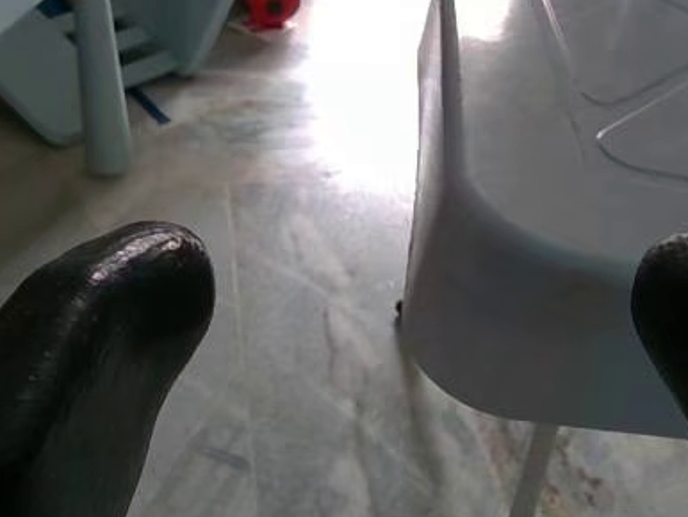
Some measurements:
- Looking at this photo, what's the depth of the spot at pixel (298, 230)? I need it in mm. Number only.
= 1184
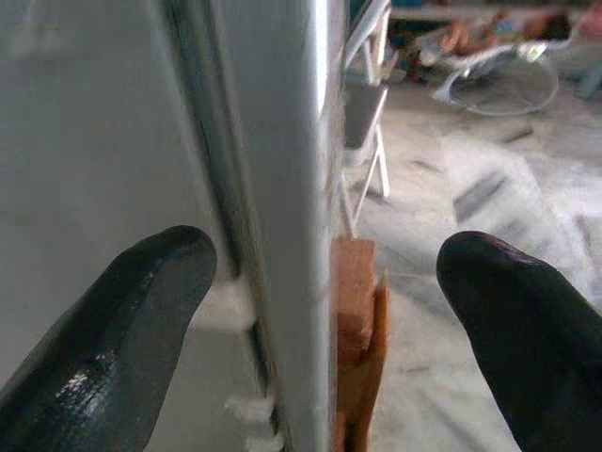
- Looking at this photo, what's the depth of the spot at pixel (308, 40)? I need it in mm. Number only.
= 102
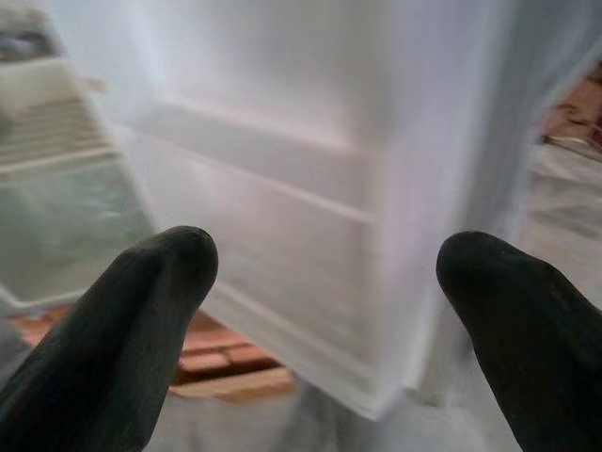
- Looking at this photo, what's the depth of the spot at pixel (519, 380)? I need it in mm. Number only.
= 71
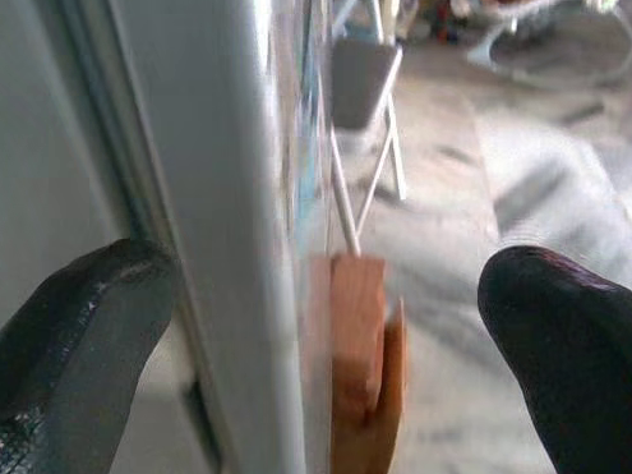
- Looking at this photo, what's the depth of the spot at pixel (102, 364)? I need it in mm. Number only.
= 70
